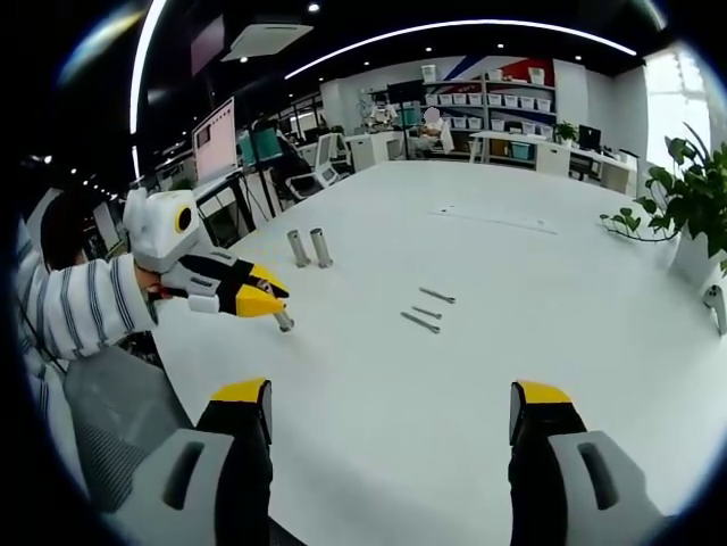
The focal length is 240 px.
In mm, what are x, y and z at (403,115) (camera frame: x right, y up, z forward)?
(398, 2640, 3256)

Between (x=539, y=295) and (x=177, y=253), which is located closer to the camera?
(x=177, y=253)

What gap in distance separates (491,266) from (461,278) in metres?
0.056

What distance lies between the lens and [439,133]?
12.197 ft

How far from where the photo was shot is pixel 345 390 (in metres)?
0.215

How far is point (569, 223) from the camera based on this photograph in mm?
412

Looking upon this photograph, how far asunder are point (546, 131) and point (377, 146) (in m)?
3.417

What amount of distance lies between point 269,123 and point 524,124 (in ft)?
15.118

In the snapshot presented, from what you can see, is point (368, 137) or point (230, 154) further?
point (368, 137)

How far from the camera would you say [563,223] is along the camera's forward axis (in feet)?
1.361

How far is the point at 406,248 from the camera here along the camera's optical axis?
40.9cm

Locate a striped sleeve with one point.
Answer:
[80,313]

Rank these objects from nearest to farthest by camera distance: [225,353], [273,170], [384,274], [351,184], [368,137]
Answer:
[225,353]
[384,274]
[351,184]
[273,170]
[368,137]

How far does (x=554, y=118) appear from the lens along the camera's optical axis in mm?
2958

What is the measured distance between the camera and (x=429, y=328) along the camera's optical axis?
0.862 ft

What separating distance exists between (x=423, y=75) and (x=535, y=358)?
593.0 cm

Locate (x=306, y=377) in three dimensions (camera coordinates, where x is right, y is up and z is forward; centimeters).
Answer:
(-7.8, -10.5, 23.2)

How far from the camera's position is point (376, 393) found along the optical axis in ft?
0.687
